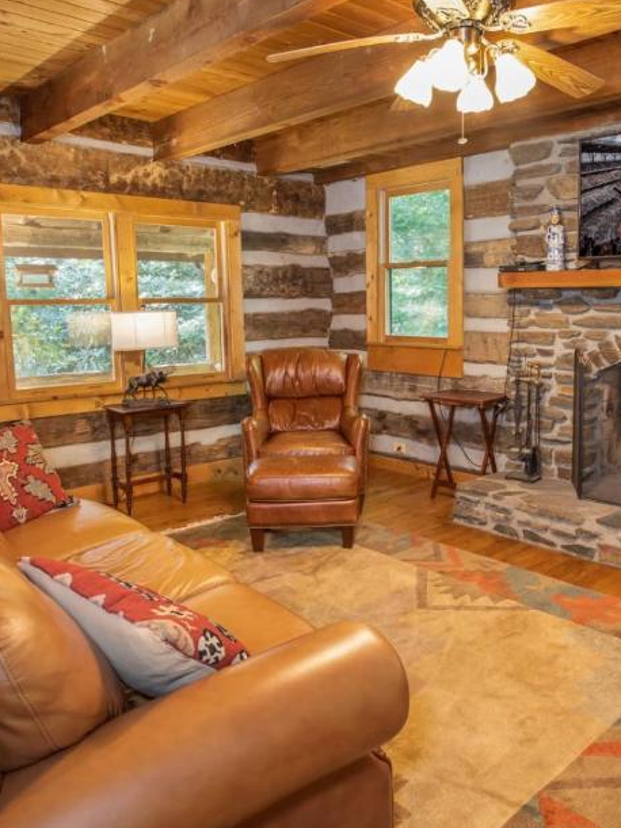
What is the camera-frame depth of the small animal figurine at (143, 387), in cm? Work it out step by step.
Opposite edges: (123, 395), (168, 395)
True size parallel to the image plane ≈ 29.5 cm
Size in the image = 168 − 123 = 45 px
Focal length ≈ 690 px
Depth = focal length × true size ÷ size in the image = 690 × 29.5 ÷ 45 = 452.3 cm
